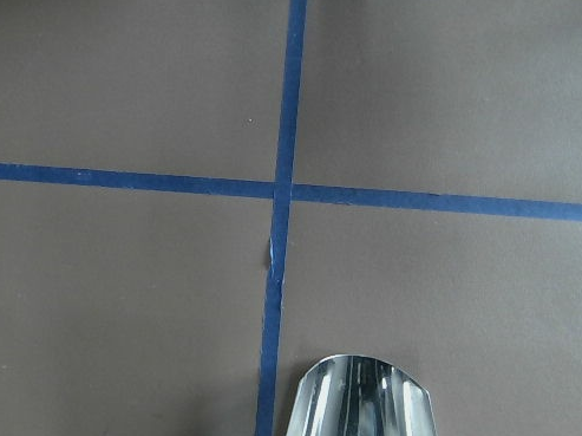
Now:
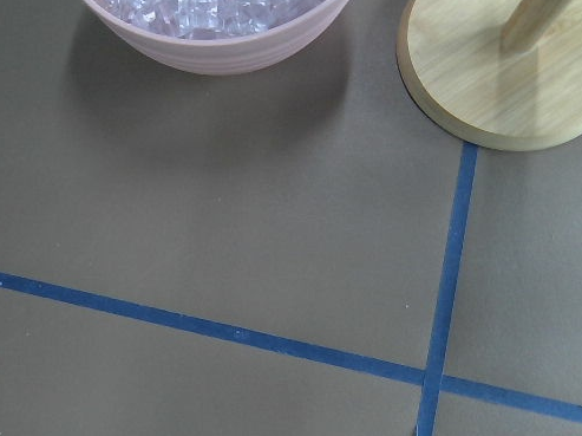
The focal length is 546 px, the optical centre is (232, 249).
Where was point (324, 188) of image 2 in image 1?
[151, 5]
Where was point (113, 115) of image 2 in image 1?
out of view
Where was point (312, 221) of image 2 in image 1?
[142, 44]
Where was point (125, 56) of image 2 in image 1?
out of view
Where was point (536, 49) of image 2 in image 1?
out of view
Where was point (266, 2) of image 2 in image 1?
out of view
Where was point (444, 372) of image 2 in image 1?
[294, 182]
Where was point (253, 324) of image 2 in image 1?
[94, 163]
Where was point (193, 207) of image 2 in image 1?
[12, 47]
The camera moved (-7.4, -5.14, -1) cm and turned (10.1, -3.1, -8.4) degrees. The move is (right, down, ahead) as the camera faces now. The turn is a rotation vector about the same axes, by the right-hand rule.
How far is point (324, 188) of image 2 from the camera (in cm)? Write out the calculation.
In image 1: (151, 5)
Lens distortion: small
Corrected for the turn = (151, 5) rotated by (-10.1, 3.1, 8.4) degrees = (212, 107)
Shift in x = 212 - 324 = -112 px
Pixels from centre = 212 - 232 = -20 px
Depth = (focal length · move right - pixels from centre · move ahead) / shift = (546 · (-7.4) - (-20) · (-1)) / (-112) = (-4040.4 - 20) / (-112) = -4060.4 / (-112) = 36.3 cm
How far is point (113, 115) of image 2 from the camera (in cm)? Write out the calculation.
In image 1: out of view, so can't triangulate
Estimated depth ≈ 38.9 cm
